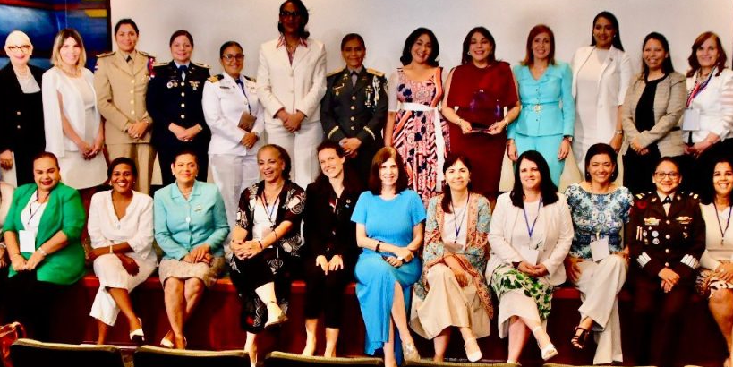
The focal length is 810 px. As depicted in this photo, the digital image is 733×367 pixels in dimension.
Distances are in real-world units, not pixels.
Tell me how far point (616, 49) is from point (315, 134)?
2.12m

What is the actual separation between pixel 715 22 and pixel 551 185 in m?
3.11

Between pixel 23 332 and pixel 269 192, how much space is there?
4.80ft

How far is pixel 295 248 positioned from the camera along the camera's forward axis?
4.49 metres

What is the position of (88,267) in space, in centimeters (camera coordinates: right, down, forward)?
(-162, 49, 480)

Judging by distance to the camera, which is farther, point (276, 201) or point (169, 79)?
point (169, 79)

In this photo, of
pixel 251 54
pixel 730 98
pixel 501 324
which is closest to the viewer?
pixel 501 324

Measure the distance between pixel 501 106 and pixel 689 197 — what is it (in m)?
1.43

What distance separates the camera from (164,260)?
460 cm

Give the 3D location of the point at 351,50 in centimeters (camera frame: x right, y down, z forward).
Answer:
(-10, -88, 541)

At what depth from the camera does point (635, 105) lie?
17.0ft

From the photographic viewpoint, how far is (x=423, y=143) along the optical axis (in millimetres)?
5389

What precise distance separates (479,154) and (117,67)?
8.29 feet

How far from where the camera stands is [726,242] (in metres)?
4.27

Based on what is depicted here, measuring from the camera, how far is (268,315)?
4327 mm

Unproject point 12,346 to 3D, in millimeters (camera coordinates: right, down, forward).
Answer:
(-1247, 576, 2904)

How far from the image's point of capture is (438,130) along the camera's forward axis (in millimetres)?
5391

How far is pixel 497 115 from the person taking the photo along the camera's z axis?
529cm

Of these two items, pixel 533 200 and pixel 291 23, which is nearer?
pixel 533 200

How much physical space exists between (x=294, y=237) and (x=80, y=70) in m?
2.05

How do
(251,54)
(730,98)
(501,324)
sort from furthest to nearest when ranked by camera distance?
(251,54) > (730,98) > (501,324)

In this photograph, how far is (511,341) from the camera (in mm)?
4159

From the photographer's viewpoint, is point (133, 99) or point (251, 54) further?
point (251, 54)
